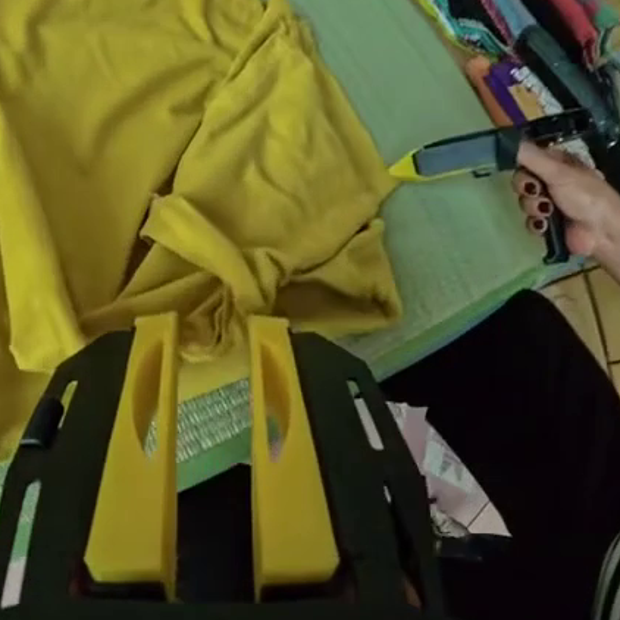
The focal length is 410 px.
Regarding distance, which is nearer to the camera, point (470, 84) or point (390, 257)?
point (390, 257)

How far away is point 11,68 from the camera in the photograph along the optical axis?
0.201 meters

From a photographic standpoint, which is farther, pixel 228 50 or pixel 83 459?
pixel 228 50

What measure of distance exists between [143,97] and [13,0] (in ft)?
0.445

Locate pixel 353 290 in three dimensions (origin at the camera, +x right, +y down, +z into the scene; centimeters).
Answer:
(3.4, -1.5, 32.1)

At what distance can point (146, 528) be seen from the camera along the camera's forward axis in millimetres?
61

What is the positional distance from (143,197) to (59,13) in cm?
17.8

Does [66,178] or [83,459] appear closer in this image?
[83,459]

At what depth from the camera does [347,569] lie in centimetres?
6.3

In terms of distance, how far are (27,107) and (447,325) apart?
16.04 inches

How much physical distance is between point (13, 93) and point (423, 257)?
0.388 meters

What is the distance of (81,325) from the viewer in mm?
191

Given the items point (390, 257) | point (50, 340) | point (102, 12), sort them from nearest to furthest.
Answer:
point (50, 340) → point (102, 12) → point (390, 257)

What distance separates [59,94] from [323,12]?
17.55 inches

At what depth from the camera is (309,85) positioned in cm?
38.5

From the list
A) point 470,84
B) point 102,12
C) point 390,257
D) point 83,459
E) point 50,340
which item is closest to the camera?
point 83,459

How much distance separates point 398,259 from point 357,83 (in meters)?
0.248

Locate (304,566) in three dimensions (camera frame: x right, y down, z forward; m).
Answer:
(0.001, 0.042, 0.062)

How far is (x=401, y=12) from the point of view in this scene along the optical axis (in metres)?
0.738

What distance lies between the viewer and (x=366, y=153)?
1.379 feet

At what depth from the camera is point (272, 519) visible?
0.224ft

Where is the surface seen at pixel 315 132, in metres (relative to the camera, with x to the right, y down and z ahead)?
(0.010, -0.161, 0.366)

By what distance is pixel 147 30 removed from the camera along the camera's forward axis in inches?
11.23
